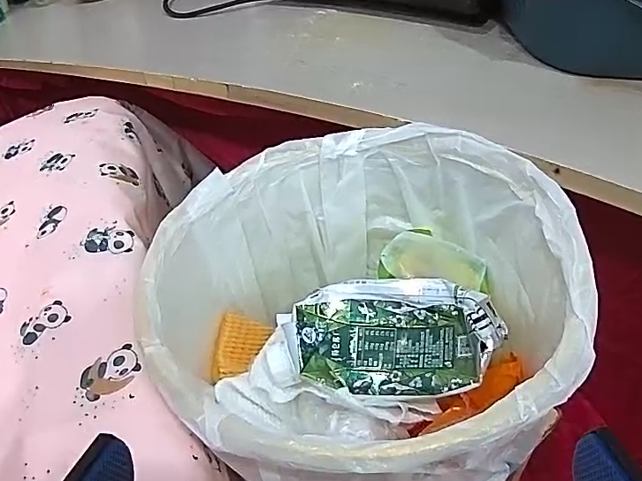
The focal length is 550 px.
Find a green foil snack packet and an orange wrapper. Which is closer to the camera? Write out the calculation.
Green foil snack packet: at (396, 347), depth ≈ 33.0 cm
Orange wrapper: at (234, 345), depth ≈ 38.0 cm
Comparison: 33.0 < 38.0
Closer to the camera: green foil snack packet
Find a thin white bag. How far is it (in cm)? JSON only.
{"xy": [263, 224], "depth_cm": 39.4}
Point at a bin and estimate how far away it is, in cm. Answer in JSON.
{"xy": [369, 313], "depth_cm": 33.5}
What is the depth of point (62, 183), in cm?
39.7
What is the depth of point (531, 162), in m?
0.328
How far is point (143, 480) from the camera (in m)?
0.220
